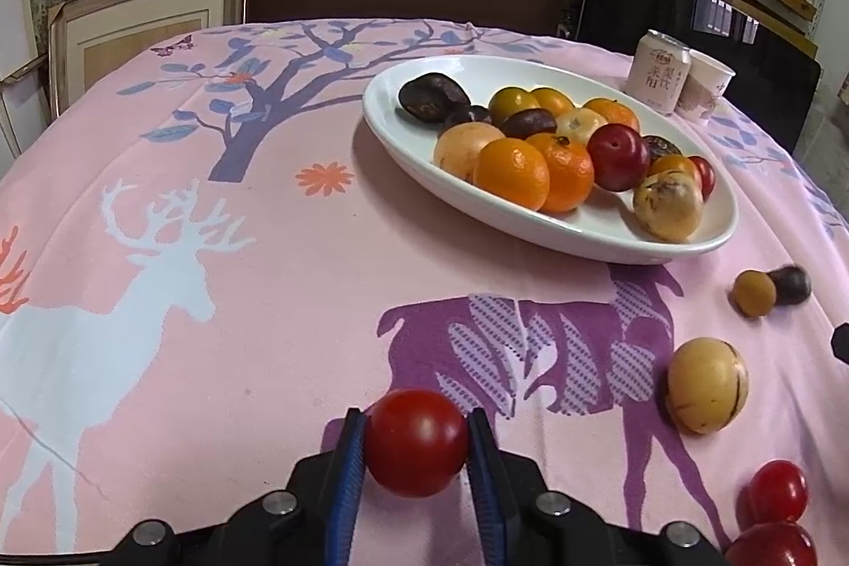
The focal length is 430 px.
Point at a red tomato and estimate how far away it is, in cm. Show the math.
Pixel: (414, 429)
Edge pixels: (415, 389), (415, 497)
Size in the image = 497 - 389 = 108 px
Physical size ~ 2.9 cm
Distance = focal length * physical size / size in the image = 430 * 2.9 / 108 = 11.5 cm
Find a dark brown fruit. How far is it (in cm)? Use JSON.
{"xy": [429, 95], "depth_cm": 24.6}
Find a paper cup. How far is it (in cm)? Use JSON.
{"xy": [707, 79], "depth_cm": 35.9}
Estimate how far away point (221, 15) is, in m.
0.818
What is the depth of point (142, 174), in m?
0.225
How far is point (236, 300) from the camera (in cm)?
17.6
